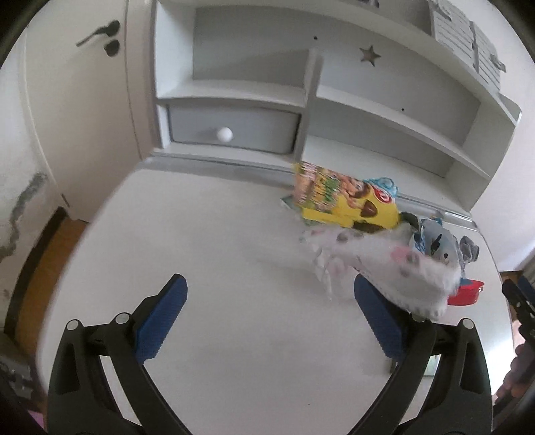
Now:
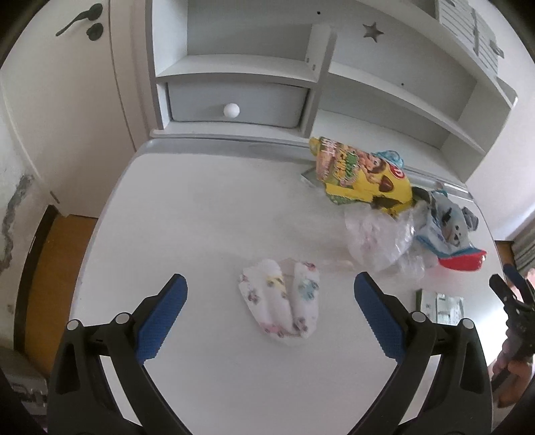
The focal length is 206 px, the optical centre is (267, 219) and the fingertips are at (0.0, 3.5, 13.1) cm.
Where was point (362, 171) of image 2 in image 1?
[343, 196]
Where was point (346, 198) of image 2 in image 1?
[323, 223]
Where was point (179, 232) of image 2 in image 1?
[162, 244]
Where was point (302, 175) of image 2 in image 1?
[282, 199]
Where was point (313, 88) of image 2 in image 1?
[302, 113]
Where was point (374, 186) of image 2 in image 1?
[355, 211]
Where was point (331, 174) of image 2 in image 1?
[308, 199]
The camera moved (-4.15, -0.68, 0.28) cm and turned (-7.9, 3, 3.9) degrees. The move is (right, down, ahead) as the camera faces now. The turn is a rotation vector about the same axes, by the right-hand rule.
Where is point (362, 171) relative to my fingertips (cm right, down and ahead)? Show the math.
Same point in image 1: (343, 196)
Lens distortion: too large to triangulate
Depth ≈ 23.4 cm
Right of the camera ≈ 11.9 cm
Down from the camera ≈ -5.9 cm
Offset = (right, down, depth) − fingertips = (11.9, -5.9, 23.4) − (0.0, 3.5, 13.1) = (11.9, -9.4, 10.3) cm
Between the fingers? no
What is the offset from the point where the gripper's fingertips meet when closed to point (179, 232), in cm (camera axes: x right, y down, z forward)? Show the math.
Same point in image 1: (162, 244)
Lens distortion: too large to triangulate
Depth ≈ 21.0 cm
Right of the camera ≈ -9.6 cm
Down from the camera ≈ 1.4 cm
Offset = (right, down, depth) − fingertips = (-9.6, 1.4, 21.0) − (0.0, 3.5, 13.1) = (-9.6, -2.1, 7.9) cm
Between the fingers? no
